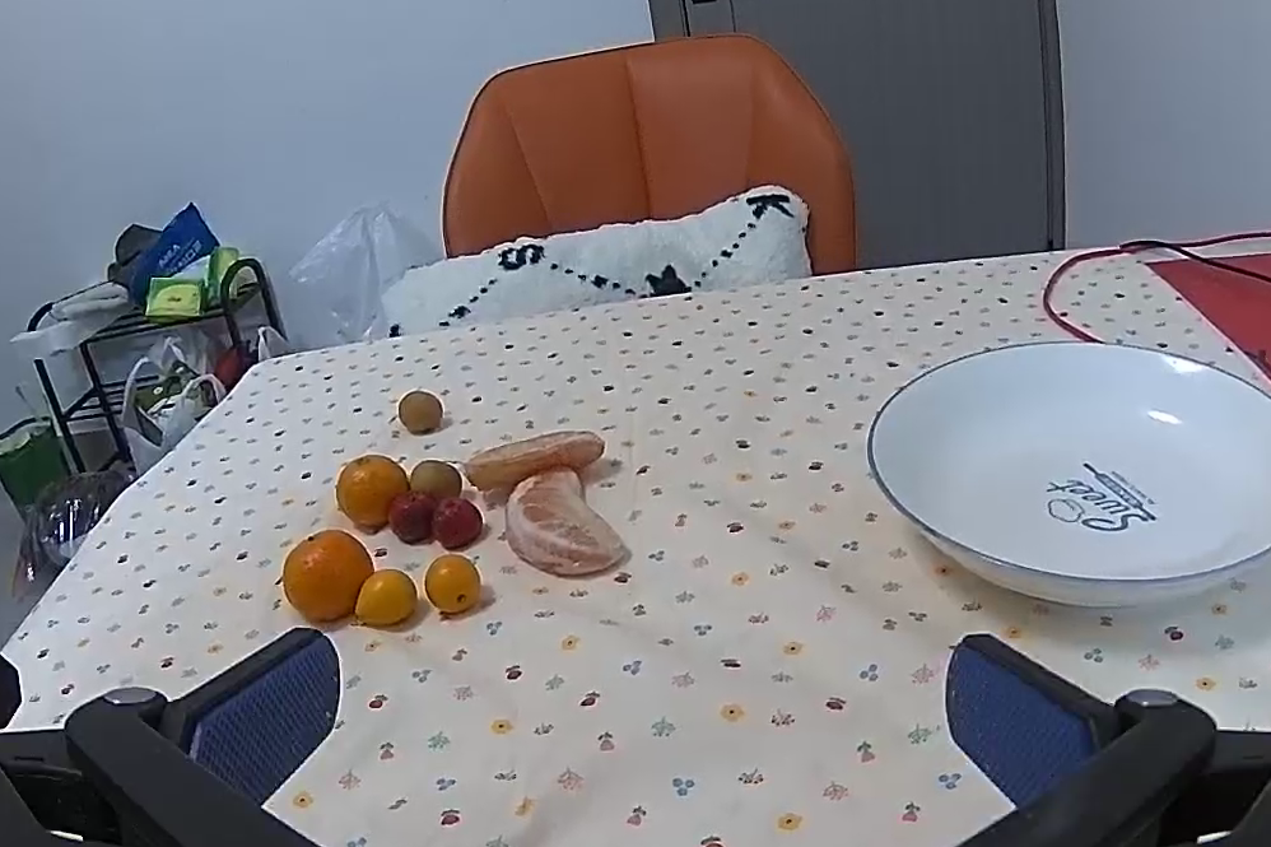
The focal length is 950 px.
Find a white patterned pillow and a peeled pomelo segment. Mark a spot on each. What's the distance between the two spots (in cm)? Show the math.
White patterned pillow: at (741, 240), depth ≈ 103.8 cm
Peeled pomelo segment: at (558, 534), depth ≈ 42.5 cm
Gap in the image plane ≈ 28.7 cm
Depth gap = 103.8 - 42.5 = 61.3 cm
Distance = √(gap in the image plane² + depth gap²) = √(28.7² + 61.3²) = 67.7 cm
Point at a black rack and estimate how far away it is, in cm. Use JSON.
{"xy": [105, 395], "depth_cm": 216.5}
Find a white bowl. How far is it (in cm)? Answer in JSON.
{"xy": [1074, 470], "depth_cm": 42.3}
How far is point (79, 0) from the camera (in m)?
1.868
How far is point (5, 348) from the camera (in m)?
2.284
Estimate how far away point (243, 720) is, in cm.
9.9
